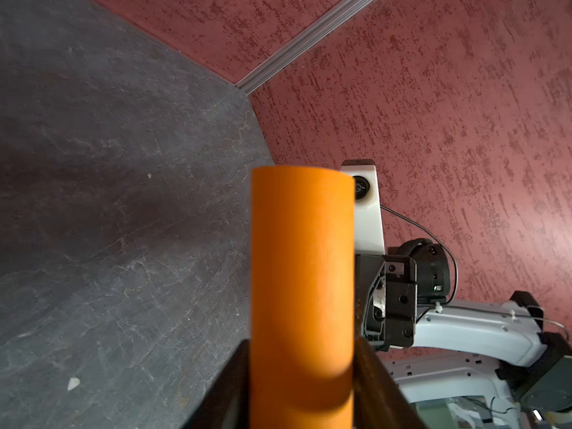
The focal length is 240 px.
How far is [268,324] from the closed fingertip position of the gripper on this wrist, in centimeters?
3.8

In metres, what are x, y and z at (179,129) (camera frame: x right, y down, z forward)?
(-0.197, -0.150, 0.465)

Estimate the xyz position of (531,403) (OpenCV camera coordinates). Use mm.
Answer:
(312, 225, 285)

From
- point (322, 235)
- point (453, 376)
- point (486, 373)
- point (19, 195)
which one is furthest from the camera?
point (453, 376)

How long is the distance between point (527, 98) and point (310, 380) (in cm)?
79.2

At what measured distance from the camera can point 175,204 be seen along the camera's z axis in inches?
15.54

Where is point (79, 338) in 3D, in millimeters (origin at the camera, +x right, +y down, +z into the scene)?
(-194, 110, 242)

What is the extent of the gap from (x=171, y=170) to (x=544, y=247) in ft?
2.798

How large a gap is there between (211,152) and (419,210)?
0.559 meters

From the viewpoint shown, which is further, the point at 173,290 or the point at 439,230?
the point at 439,230

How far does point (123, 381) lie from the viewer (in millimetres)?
259

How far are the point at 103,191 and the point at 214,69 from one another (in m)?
0.529

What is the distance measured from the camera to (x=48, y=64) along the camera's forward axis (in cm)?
31.0

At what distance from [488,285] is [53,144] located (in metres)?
0.898

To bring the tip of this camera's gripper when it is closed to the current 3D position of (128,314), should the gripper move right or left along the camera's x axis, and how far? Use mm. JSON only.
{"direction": "left", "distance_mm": 182}

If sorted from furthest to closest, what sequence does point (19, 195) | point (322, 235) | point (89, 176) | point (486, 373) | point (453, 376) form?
point (453, 376)
point (486, 373)
point (89, 176)
point (19, 195)
point (322, 235)

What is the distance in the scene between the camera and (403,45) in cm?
61.7

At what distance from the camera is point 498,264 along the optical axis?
592 mm

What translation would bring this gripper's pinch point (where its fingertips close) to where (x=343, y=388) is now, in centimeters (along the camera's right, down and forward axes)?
(1.0, -0.1, -2.4)

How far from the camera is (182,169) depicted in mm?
435

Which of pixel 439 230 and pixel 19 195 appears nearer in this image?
pixel 19 195

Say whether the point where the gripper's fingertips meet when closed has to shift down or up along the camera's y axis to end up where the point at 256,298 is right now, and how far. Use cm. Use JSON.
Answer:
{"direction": "up", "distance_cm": 2.7}

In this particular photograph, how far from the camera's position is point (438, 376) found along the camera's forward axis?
1.210 ft

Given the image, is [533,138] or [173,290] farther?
[533,138]

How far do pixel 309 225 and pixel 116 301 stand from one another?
0.300 metres

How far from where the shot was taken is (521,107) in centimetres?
53.4

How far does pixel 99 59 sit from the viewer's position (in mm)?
373
